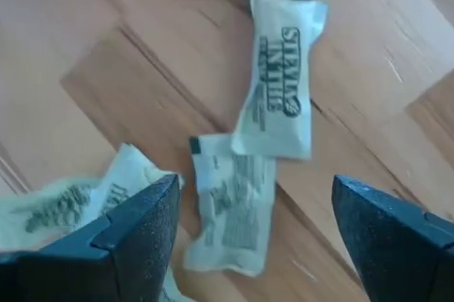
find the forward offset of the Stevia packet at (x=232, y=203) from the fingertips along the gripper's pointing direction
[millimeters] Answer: 14 mm
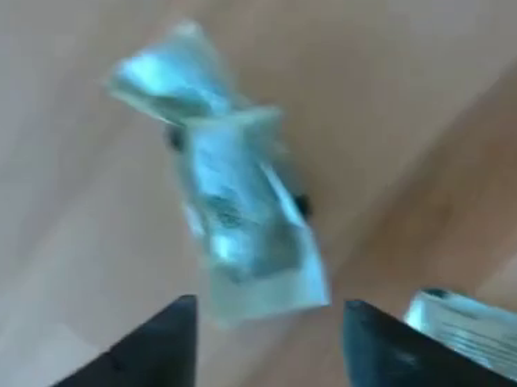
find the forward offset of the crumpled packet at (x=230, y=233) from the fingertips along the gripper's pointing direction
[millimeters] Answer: 24 mm
